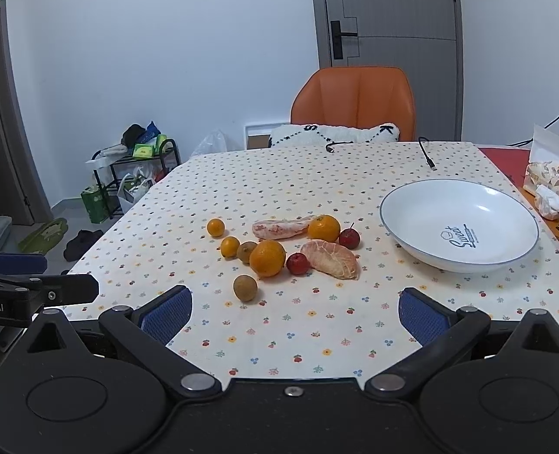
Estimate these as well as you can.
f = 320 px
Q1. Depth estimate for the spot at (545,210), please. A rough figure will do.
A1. 0.4 metres or so.

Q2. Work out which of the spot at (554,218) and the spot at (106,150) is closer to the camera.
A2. It's the spot at (554,218).

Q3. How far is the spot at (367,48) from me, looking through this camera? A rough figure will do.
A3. It's roughly 1.6 metres from the lens.

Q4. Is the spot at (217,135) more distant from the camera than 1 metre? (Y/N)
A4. Y

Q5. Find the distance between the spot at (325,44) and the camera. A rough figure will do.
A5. About 1.7 metres.

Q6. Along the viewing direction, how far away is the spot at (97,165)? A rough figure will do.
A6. About 2.0 metres.

